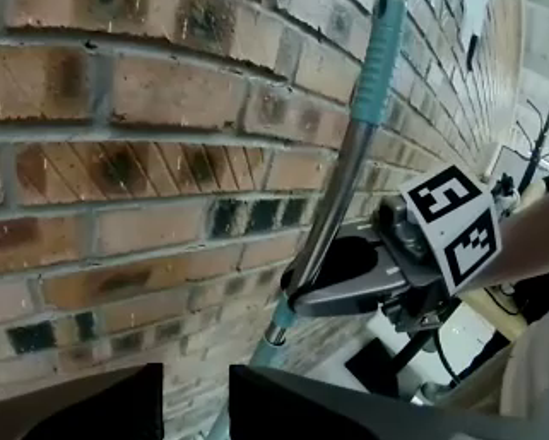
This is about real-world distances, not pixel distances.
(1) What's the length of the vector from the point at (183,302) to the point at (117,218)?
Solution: about 16.5 cm
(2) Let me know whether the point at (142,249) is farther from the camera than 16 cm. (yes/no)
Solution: yes
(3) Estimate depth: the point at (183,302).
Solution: about 31.0 cm
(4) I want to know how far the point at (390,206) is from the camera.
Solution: about 24.8 cm
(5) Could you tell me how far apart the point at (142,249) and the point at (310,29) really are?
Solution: about 27.8 cm
